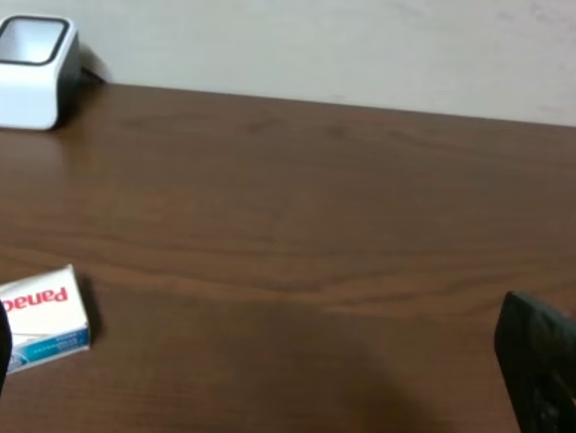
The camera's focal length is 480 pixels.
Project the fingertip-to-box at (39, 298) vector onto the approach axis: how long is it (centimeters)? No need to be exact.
14 cm.

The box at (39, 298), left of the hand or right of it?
Left.

